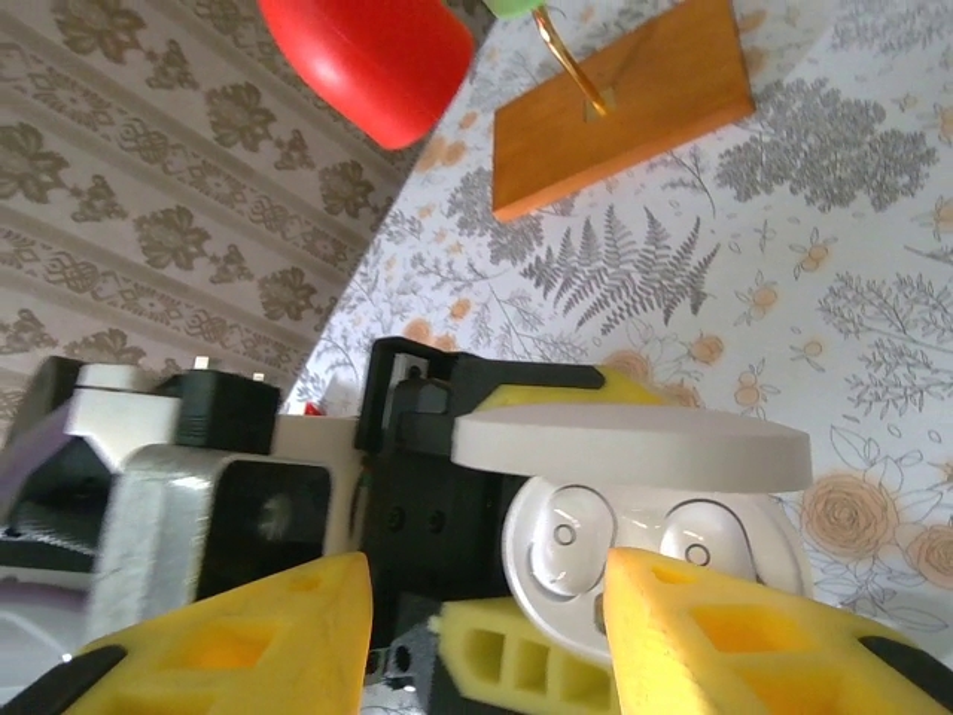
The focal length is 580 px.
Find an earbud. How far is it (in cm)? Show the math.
Location: (703, 535)
Opposite edges: (665, 521), (749, 546)
Apparent size = sqrt((749 - 665)**2 + (546 - 521)**2) = 88 px
Physical size ~ 1.5 cm
Distance = focal length * physical size / apparent size = 580 * 1.5 / 88 = 9.9 cm
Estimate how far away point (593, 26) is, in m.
0.53
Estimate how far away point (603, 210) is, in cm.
44.4
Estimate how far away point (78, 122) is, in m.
0.51
